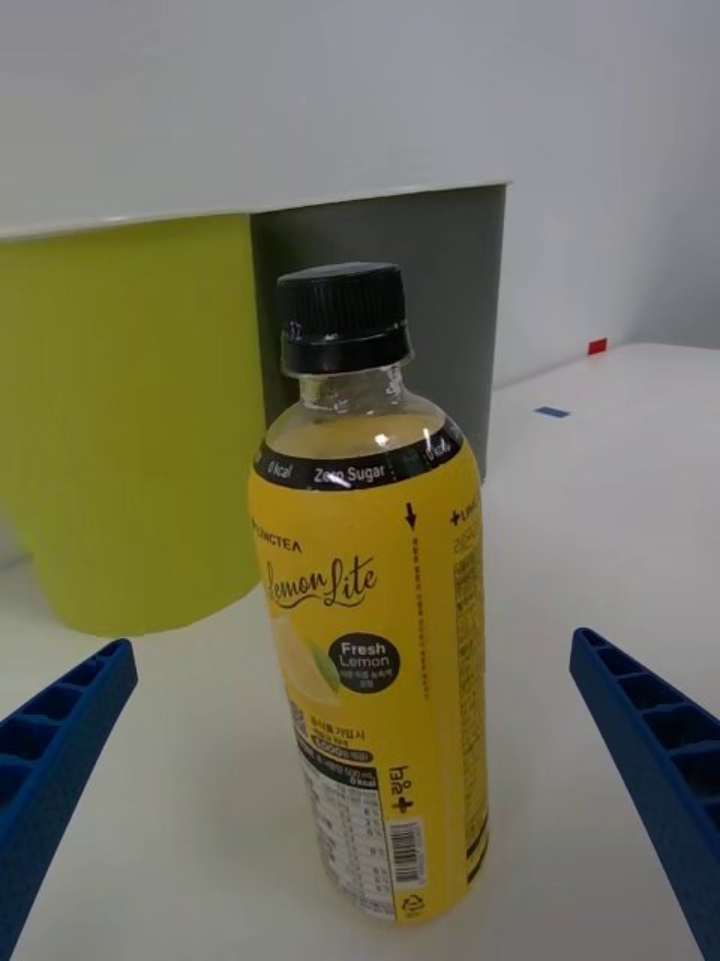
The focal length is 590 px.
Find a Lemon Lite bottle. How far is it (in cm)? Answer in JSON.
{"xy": [368, 529], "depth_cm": 13.3}
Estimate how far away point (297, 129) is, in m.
0.500
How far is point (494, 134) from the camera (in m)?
0.612
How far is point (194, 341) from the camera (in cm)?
30.3
